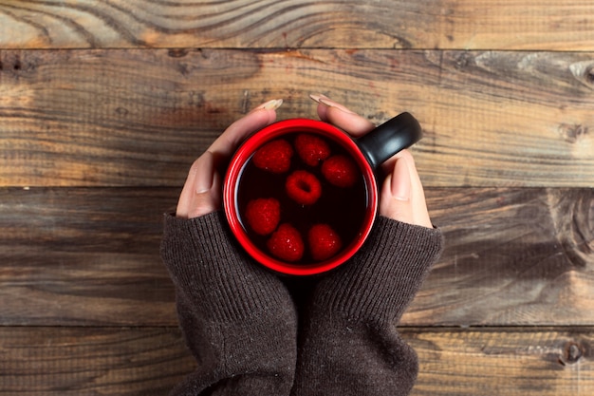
[request] What's the depth to the raspberry located at <274, 156>?
[reply] The depth is 54.9 cm.
[request] What's the camera's distance to the spot at <185, 320>?
[reply] Close to 61.8 cm.
[request] Which of the red mug located at <308, 191> and the spot at <426, 62> is at the front, depth-wise?
[reply] Closer: the red mug located at <308, 191>
[request] Compute the depth of the spot at <387, 213> in camera coordinates.
[reply] Estimated at 57.7 cm.
[request] Using depth, how far is the raspberry located at <274, 156> from the red mug located at <308, 191>?
[reply] Roughly 2.8 cm.
[request] the depth at the spot at <80, 210>?
[reply] Roughly 63.8 cm from the viewpoint.
